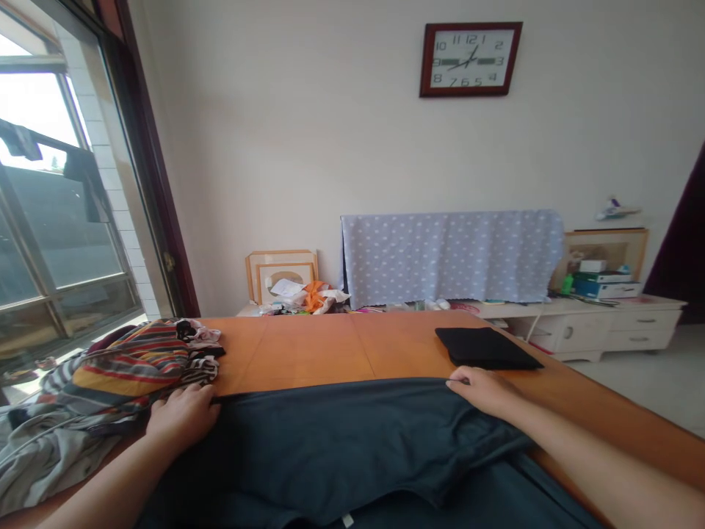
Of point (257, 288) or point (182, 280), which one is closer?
point (182, 280)

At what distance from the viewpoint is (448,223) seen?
147.0 centimetres

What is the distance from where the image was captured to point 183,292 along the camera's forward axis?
51.36 inches

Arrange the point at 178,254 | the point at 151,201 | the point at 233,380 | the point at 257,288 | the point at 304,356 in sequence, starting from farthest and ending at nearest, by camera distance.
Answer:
1. the point at 257,288
2. the point at 178,254
3. the point at 151,201
4. the point at 304,356
5. the point at 233,380

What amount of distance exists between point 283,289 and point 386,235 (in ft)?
2.615

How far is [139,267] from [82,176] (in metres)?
1.433

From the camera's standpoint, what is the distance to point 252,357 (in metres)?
0.574

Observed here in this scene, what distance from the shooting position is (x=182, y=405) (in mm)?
333

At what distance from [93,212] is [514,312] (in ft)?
11.342

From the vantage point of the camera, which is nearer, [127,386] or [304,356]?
[127,386]

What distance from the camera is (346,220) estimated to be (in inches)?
51.49

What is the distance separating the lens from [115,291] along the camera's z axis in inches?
60.52

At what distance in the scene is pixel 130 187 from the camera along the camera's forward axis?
1.027 meters

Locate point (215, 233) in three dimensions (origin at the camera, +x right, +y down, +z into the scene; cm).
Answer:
(-94.3, -28.8, 150.1)

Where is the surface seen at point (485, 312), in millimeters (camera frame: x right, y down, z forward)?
(811, 400, 1587)

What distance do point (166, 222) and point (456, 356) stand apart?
1496 mm

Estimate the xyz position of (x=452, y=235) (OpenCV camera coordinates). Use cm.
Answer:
(57.3, -22.5, 149.7)

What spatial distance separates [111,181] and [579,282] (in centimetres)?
304.6

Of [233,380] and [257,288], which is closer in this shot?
[233,380]

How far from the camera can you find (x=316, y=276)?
63.78 inches

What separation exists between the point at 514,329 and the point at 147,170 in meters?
2.708

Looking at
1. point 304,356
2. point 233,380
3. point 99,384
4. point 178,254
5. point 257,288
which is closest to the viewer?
point 99,384

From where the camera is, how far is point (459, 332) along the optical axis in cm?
71.3
